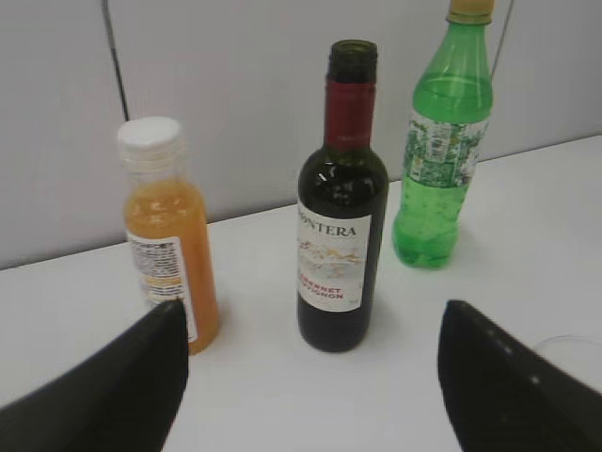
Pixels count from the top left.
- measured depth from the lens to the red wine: 0.257 meters
